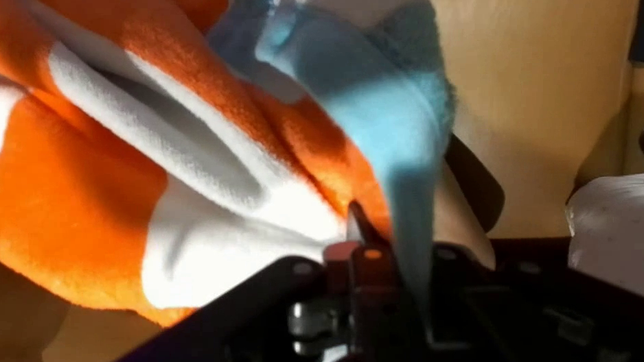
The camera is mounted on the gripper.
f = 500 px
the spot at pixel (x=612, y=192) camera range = 70.1 cm
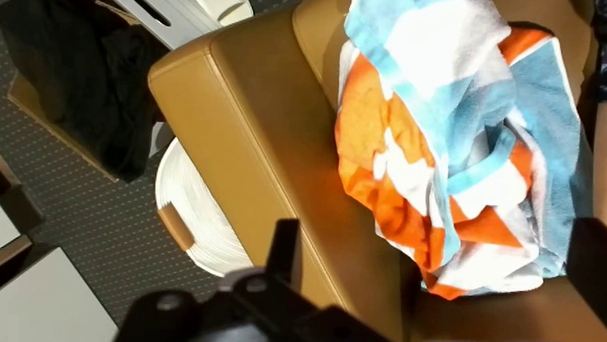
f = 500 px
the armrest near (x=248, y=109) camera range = 58.8 cm
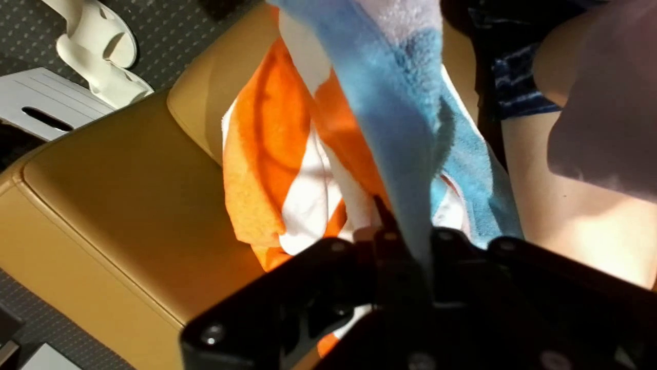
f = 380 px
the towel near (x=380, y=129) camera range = 14.5 cm
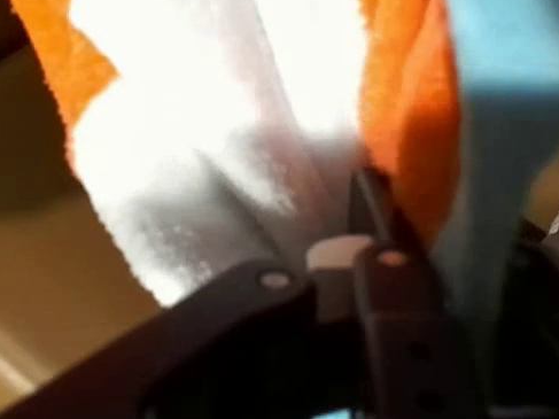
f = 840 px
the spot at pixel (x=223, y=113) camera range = 16.3 cm
